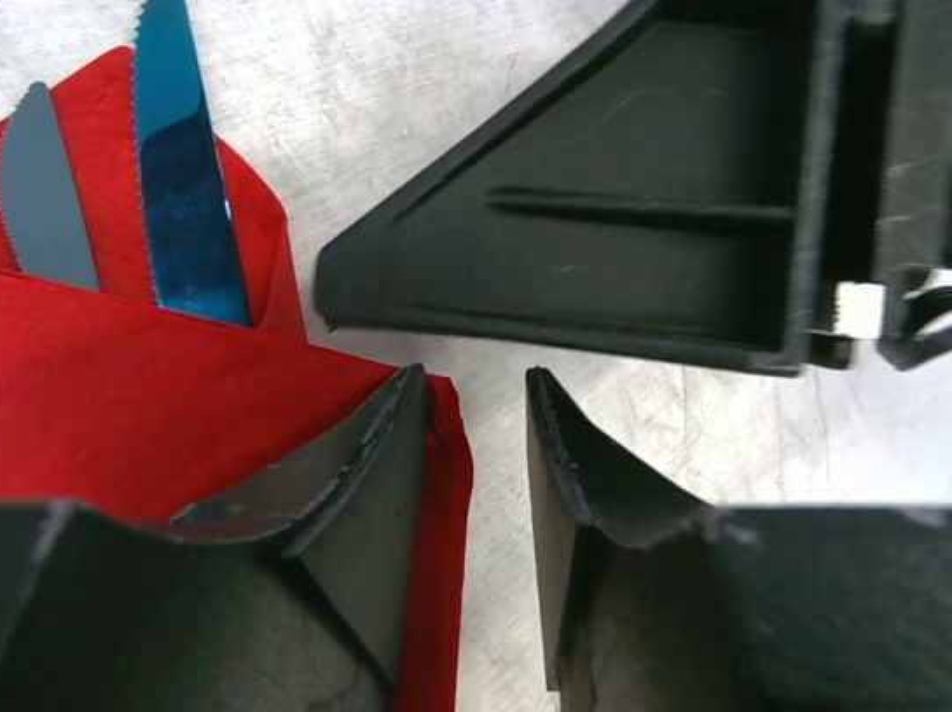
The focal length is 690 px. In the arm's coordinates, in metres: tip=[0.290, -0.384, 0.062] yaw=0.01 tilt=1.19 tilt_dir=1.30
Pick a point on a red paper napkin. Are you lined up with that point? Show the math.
Red paper napkin: at (123, 405)
Where the gripper would land if it went straight down: (478, 379)
Offset right in the image ≈ -0.064 m
Offset up in the image ≈ -0.006 m
Image right, in the arm's axes = (cos(yaw), sin(yaw)) = (cos(0.01), sin(0.01)) = (1.000, 0.010)
Image up, in the arm's axes = (-sin(yaw), cos(yaw)) = (-0.010, 1.000)
Move = offset right · image right + offset up · image up = -0.064 · (1.000, 0.010) + (-0.006) · (-0.010, 1.000) = (-0.064, -0.007) m
Target = tip + move = (0.290, -0.384) + (-0.064, -0.007) = (0.226, -0.391) m
Distance to move = √((-0.064)² + (-0.007)²) = 0.064 m
Lined up (within 0.02 m)? 0.064 ≥ 0.02, so no
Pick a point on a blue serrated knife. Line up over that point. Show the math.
Blue serrated knife: at (193, 241)
Where the gripper would land if it went straight down: (478, 379)
Offset right in the image ≈ -0.055 m
Offset up in the image ≈ 0.032 m
Image right, in the arm's axes = (cos(yaw), sin(yaw)) = (cos(0.01), sin(0.01)) = (1.000, 0.010)
Image up, in the arm's axes = (-sin(yaw), cos(yaw)) = (-0.010, 1.000)
Move = offset right · image right + offset up · image up = -0.055 · (1.000, 0.010) + 0.032 · (-0.010, 1.000) = (-0.055, 0.031) m
Target = tip + move = (0.290, -0.384) + (-0.055, 0.031) = (0.235, -0.353) m
Distance to move = √((-0.055)² + 0.031²) = 0.063 m
Lined up to begin with (within 0.02 m)? 0.063 ≥ 0.02, so no
